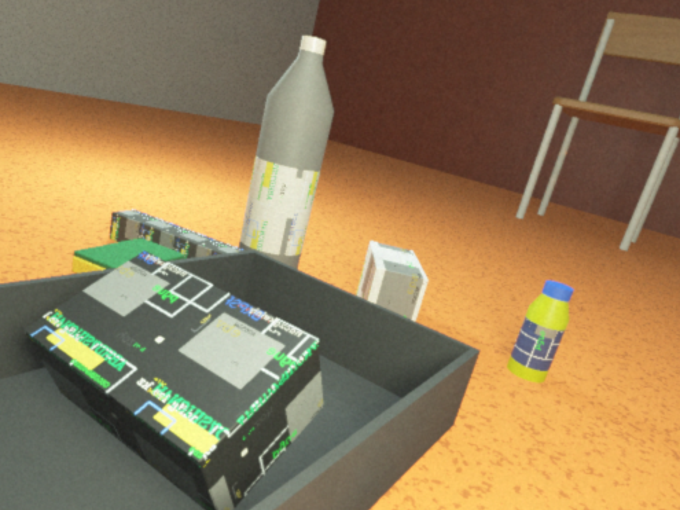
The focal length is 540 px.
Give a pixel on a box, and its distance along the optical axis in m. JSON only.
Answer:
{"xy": [393, 279], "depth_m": 0.623}

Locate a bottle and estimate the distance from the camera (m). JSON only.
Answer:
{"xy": [541, 333], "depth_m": 0.599}

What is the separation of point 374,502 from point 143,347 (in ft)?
0.589

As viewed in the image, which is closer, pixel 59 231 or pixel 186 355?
pixel 186 355

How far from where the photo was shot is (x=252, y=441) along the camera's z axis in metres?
0.294

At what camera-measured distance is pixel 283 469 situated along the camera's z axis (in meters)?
0.356

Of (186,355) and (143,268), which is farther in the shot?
(143,268)

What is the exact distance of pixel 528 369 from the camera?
0.611 m

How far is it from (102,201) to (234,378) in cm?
71.8

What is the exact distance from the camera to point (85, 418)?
1.161 feet

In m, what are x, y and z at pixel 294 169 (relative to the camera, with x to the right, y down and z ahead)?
(-0.058, -0.107, 0.681)

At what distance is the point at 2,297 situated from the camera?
0.353m

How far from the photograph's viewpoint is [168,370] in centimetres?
30.3

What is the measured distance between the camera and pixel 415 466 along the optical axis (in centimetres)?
40.1

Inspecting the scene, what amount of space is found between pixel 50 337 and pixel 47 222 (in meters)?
0.475

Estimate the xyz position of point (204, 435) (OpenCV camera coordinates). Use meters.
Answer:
(-0.070, 0.092, 0.269)

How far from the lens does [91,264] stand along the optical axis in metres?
0.577

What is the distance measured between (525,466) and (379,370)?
0.479 ft

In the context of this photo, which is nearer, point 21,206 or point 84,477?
point 84,477
